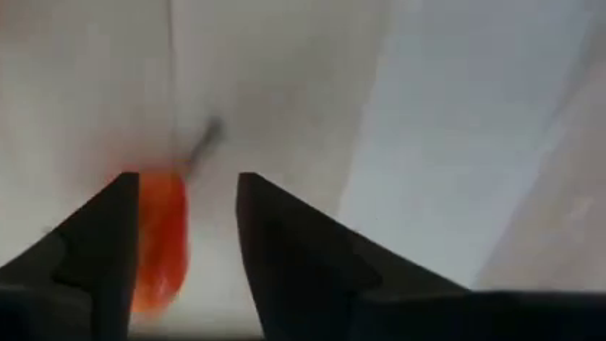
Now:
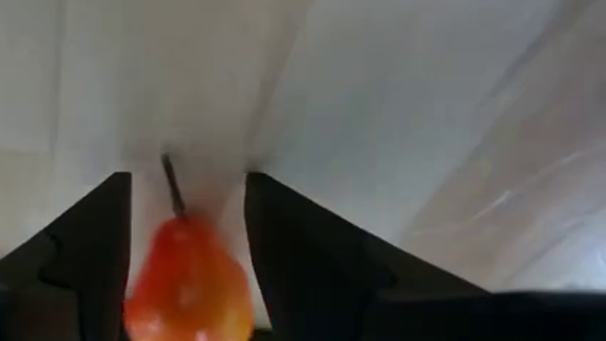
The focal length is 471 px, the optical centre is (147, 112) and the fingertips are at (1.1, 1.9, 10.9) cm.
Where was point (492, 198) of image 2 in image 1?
[566, 215]
